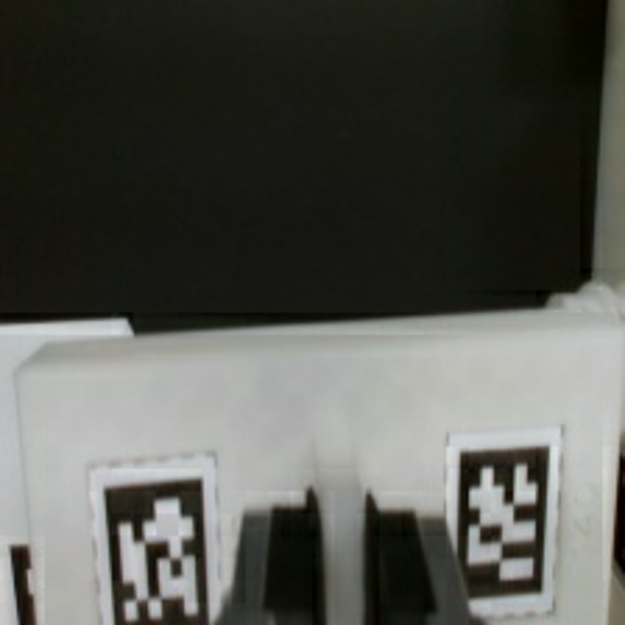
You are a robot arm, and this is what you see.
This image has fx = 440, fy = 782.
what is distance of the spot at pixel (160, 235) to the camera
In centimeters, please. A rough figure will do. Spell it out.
sixteen centimetres
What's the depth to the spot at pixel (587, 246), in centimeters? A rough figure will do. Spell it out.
fifteen centimetres
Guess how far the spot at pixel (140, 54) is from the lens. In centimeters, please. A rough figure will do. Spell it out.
fifteen centimetres
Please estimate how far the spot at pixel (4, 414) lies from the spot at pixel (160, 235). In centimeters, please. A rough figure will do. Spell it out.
seven centimetres
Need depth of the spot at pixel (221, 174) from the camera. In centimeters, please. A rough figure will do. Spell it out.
fifteen centimetres
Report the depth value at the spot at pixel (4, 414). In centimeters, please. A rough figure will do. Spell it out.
sixteen centimetres
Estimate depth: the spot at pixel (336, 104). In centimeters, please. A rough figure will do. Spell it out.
fifteen centimetres
